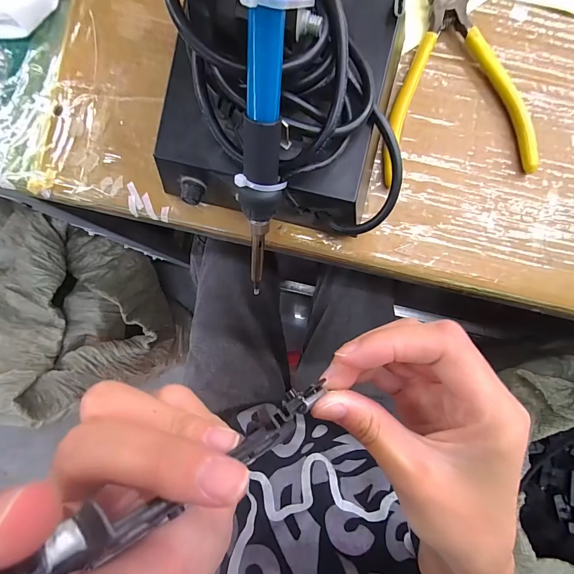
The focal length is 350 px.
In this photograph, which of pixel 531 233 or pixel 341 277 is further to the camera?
pixel 341 277

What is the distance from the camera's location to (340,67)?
172 mm

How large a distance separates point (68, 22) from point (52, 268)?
1.790 feet

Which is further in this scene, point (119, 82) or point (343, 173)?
point (119, 82)

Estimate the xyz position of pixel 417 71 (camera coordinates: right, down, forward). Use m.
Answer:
(0.092, -0.149, 0.254)

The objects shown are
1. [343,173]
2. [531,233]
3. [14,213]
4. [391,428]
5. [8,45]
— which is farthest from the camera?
[14,213]

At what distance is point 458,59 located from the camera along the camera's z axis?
0.262 meters

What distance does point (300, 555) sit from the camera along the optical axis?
25.3 centimetres

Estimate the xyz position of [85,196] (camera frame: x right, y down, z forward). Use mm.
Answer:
(-146, -64, 268)

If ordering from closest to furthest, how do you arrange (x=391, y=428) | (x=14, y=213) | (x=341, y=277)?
(x=391, y=428), (x=341, y=277), (x=14, y=213)

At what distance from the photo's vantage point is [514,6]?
0.861 ft

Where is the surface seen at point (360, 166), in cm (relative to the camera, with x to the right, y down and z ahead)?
(4.3, -6.8, 20.6)

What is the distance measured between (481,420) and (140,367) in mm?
849

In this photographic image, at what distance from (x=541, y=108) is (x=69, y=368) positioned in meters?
0.839

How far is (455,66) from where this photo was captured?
10.28 inches

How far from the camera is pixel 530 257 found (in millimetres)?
248

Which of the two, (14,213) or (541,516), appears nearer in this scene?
(541,516)

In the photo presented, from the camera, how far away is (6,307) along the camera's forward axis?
78.8cm

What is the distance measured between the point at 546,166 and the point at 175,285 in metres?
0.815

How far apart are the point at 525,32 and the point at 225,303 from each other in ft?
1.340

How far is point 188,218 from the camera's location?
263mm

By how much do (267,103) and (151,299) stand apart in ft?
2.517

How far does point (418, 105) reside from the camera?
25.6 centimetres
